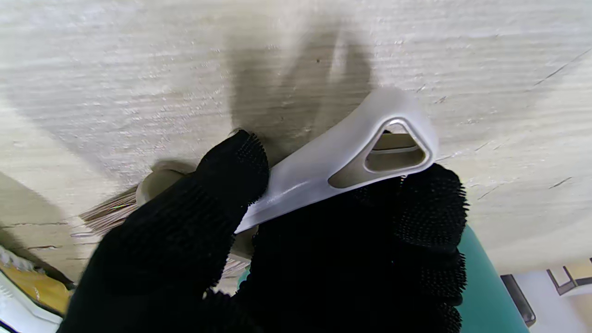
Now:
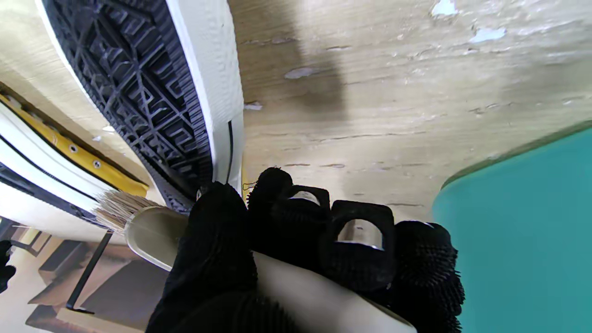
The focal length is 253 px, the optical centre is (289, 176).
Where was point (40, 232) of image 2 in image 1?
out of view
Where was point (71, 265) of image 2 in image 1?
out of view
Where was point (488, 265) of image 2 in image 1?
out of view
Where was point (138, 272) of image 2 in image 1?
out of view
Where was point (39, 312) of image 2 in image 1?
out of view
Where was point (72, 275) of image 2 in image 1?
out of view
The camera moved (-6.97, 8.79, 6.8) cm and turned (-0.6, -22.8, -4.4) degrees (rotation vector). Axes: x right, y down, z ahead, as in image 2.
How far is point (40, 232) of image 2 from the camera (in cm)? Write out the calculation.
In image 1: out of view, so can't triangulate
Depth: about 76.7 cm
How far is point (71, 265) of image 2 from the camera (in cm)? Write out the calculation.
In image 1: out of view, so can't triangulate
Depth: about 65.6 cm
